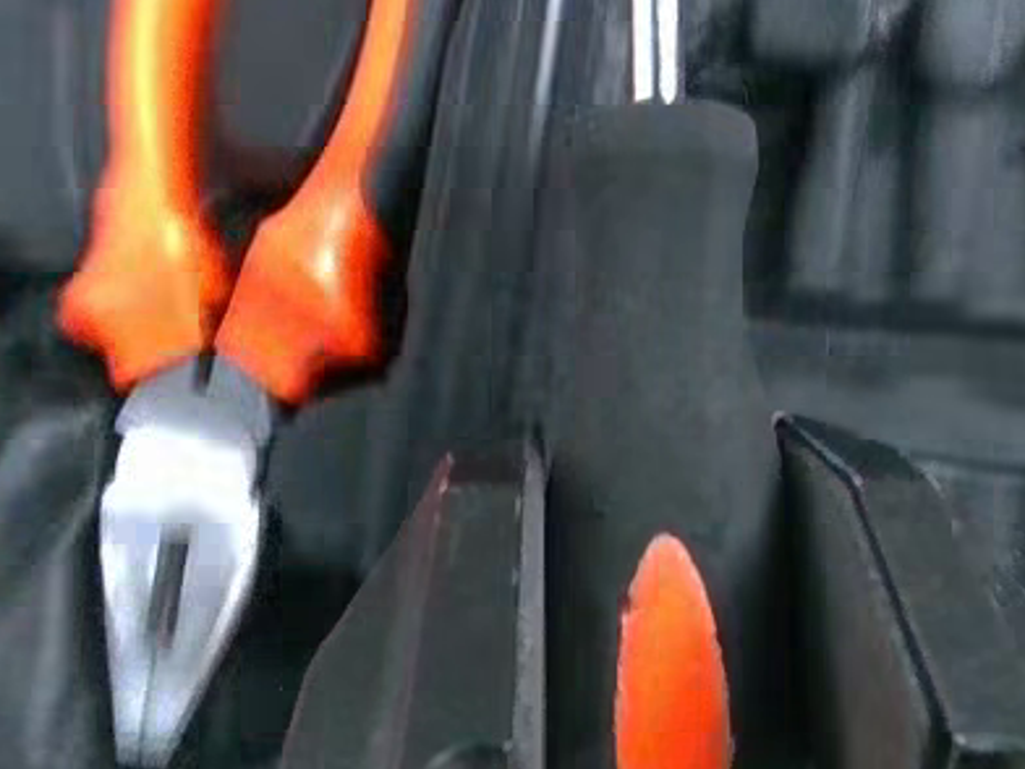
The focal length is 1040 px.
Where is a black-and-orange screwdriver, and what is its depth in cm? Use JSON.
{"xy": [660, 636], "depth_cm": 7.5}
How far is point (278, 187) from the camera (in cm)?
15.5
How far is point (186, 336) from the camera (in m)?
0.145
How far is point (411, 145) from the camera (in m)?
0.150
